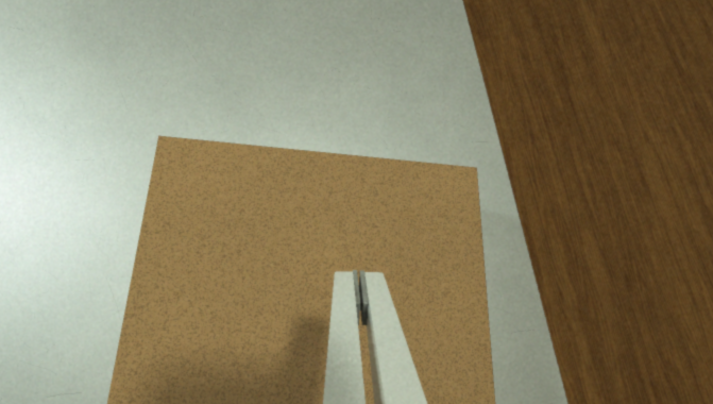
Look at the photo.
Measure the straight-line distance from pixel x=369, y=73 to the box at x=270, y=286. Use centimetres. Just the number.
22.3

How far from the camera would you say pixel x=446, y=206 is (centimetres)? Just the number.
24.4

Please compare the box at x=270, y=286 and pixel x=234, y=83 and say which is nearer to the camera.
box at x=270, y=286

